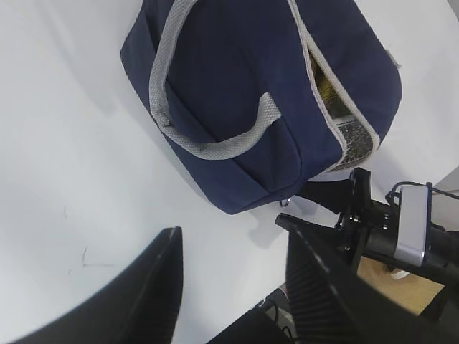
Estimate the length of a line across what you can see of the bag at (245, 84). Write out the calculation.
Physical span: about 21.4 cm
Edge pixels: (158, 127), (368, 25)
Span in pixels = sqrt((368 - 158)^2 + (127 - 25)^2) = 233 px
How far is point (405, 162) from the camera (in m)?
0.571
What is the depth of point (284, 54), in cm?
25.8
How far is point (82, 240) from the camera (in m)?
0.378
